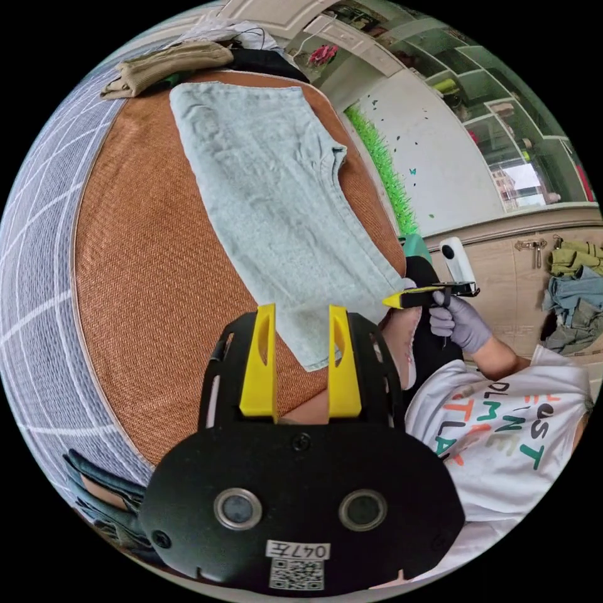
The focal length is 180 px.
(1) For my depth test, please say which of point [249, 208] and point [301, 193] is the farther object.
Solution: point [301, 193]
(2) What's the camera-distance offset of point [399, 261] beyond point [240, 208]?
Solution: 0.252 m
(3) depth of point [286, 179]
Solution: 0.388 m
